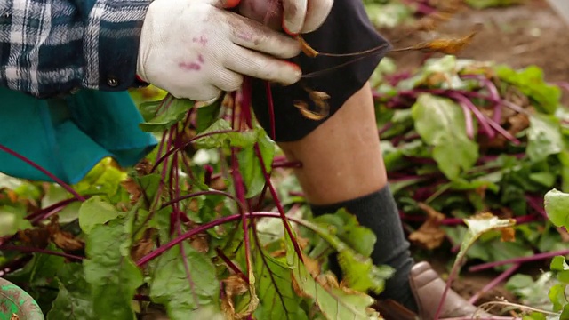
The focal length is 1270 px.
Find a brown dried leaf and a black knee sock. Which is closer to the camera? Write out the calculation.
Brown dried leaf: at (443, 44), depth ≈ 130.8 cm
Black knee sock: at (386, 241), depth ≈ 160.2 cm
Depths: 130.8 < 160.2
Answer: brown dried leaf
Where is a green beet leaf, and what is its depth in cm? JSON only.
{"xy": [354, 262], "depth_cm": 139.8}
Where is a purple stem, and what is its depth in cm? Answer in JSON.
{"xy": [205, 228], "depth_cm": 135.6}
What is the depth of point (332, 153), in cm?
152.9
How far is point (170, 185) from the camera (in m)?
1.384
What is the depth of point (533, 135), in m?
1.924
